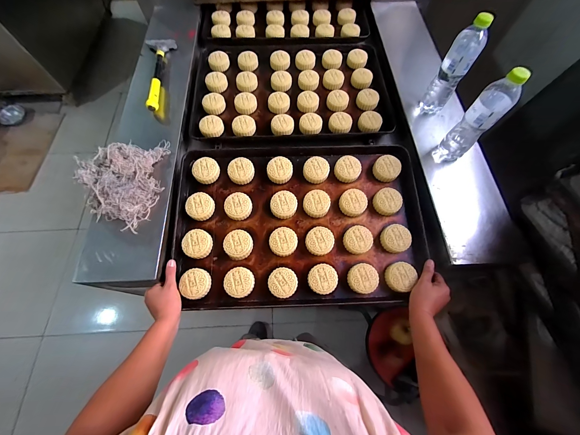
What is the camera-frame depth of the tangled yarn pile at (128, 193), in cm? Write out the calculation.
Opposite edges: (74, 157), (165, 156)
True span parallel to the image plane: about 22.4 cm
Apparent span = sqrt((165 - 74)^2 + (157 - 156)^2) = 91 px
Focal length: about 240 px
Depth = focal length * true span / apparent span = 240 * 22.4 / 91 = 59.1 cm
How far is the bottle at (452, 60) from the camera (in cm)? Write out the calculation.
Opposite edges: (490, 12), (422, 114)
True span parallel to the image plane: about 30.5 cm
Apparent span = sqrt((490 - 422)^2 + (114 - 12)^2) = 123 px
Depth = focal length * true span / apparent span = 240 * 30.5 / 123 = 59.5 cm
